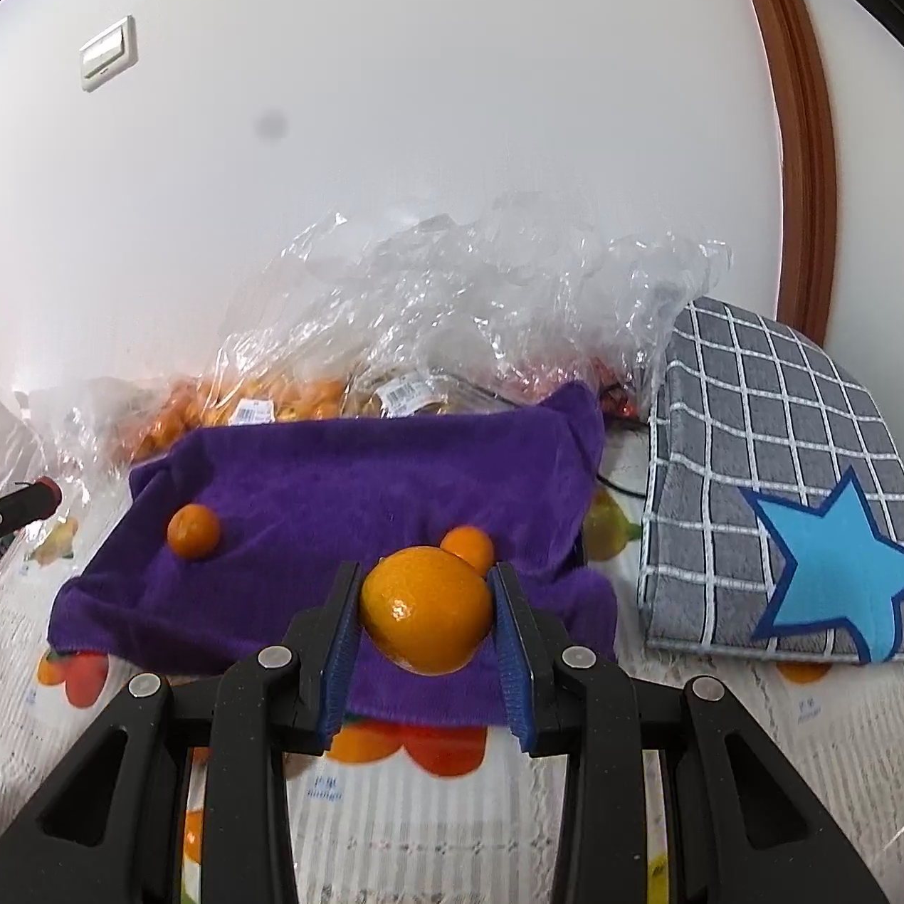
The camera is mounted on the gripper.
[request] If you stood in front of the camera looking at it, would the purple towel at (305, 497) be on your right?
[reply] yes
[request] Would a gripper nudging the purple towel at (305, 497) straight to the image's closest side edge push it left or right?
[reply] left
